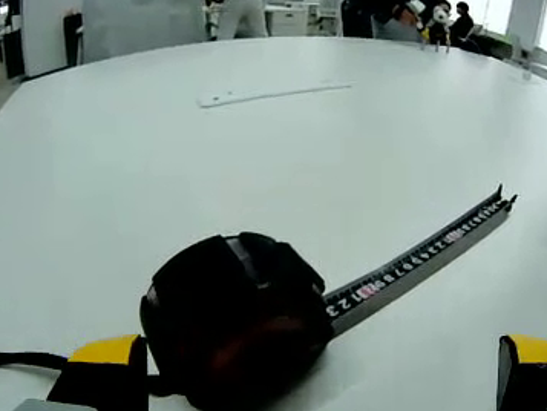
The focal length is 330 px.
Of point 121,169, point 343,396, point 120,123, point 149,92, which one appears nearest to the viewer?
point 343,396

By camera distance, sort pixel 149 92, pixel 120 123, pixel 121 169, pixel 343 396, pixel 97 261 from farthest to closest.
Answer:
pixel 149 92 > pixel 120 123 > pixel 121 169 > pixel 97 261 > pixel 343 396

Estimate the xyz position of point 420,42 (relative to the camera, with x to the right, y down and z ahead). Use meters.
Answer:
(0.700, -0.818, 1.341)

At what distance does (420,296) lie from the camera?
20.6cm

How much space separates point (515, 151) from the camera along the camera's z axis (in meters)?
0.410

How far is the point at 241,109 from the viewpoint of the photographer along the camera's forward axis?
476 mm

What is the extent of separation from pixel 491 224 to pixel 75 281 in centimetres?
36.4

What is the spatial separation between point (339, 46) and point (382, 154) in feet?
2.576

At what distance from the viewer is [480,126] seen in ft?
1.578

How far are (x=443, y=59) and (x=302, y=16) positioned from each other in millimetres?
2641

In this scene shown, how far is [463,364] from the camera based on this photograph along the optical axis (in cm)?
16.0

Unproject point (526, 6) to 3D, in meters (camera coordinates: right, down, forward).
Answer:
(3.702, -3.093, 3.117)

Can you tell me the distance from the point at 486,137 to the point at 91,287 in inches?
22.38

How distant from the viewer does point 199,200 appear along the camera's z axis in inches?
11.66

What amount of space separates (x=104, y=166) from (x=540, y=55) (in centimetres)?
537.7

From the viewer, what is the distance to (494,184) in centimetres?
32.5

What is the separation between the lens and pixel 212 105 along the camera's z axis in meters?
0.490

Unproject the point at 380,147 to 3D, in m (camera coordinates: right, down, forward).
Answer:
(0.134, -0.073, 0.389)

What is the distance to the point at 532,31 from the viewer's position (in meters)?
3.183

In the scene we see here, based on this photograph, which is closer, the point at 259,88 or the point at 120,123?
the point at 120,123

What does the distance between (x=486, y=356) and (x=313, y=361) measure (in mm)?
114

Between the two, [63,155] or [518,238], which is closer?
[518,238]
